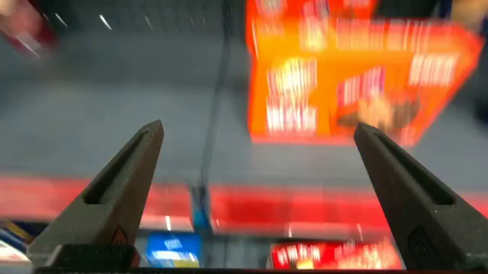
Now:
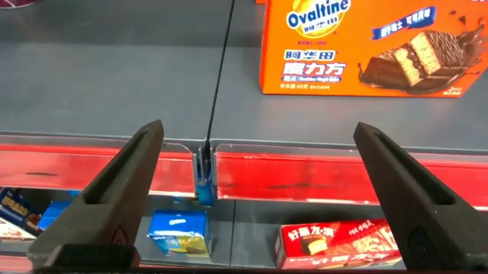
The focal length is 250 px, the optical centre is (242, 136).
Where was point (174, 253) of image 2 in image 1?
hidden
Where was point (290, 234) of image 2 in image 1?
[278, 253]
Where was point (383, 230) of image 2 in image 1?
[366, 253]
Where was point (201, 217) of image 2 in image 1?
[195, 237]
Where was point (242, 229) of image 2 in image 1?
[235, 250]
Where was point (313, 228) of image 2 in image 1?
[301, 247]
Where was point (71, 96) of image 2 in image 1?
[85, 138]
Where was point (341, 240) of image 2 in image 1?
[327, 261]
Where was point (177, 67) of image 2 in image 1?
[177, 111]
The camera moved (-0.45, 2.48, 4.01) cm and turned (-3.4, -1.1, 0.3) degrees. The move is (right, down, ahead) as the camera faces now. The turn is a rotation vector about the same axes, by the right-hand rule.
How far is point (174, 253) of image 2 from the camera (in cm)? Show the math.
Same point in image 1: hidden, so can't triangulate
Estimated depth ≈ 52.2 cm
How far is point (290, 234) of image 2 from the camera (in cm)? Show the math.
Same point in image 1: (278, 253)
Lens distortion: small
Without the rotation = (278, 253) rotated by (3.4, 1.1, -0.3) degrees = (282, 235)
Parallax in x = 282 − 290 = -8 px, too small to triangulate
Estimated depth ≈ 46.9 cm
